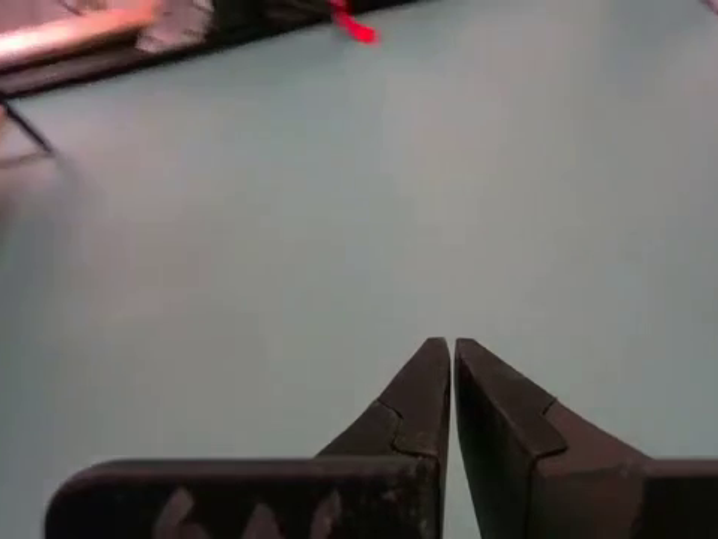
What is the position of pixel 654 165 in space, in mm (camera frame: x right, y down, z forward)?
(159, -56, 246)

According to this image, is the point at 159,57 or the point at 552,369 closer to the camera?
the point at 552,369

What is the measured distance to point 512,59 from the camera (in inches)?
12.96

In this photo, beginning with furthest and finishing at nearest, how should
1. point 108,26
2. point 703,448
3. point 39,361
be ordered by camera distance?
point 108,26 > point 39,361 > point 703,448

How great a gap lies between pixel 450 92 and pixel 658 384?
8.84 inches

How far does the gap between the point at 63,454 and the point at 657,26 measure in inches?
16.92

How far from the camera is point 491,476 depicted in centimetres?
7.2

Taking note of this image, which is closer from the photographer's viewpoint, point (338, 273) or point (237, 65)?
point (338, 273)

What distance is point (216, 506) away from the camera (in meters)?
0.037

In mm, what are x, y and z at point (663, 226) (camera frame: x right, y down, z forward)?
(149, -21, 222)

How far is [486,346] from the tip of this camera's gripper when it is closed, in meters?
0.106

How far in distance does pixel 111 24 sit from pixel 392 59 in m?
0.296

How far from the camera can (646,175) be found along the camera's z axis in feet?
0.797

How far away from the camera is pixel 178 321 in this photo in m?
0.256

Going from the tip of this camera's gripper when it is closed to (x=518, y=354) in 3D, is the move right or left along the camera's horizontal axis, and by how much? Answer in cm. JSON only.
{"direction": "right", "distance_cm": 4.7}

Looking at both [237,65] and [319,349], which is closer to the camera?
[319,349]

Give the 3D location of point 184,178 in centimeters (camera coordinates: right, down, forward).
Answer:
(-11.2, -5.9, 32.7)

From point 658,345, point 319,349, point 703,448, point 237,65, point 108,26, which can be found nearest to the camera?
point 703,448

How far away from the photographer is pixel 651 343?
190 millimetres

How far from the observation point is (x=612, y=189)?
0.797 feet

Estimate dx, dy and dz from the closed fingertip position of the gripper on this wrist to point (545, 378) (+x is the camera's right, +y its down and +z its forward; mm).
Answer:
(56, 25, 85)

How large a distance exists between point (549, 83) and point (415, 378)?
0.945 feet

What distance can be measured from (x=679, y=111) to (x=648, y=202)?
0.078m

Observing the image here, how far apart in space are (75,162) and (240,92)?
0.417 ft

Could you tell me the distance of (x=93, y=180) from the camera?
0.349 metres

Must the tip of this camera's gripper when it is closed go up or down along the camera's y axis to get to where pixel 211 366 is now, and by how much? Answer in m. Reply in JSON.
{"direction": "down", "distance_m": 0.025}

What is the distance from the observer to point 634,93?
0.283 meters
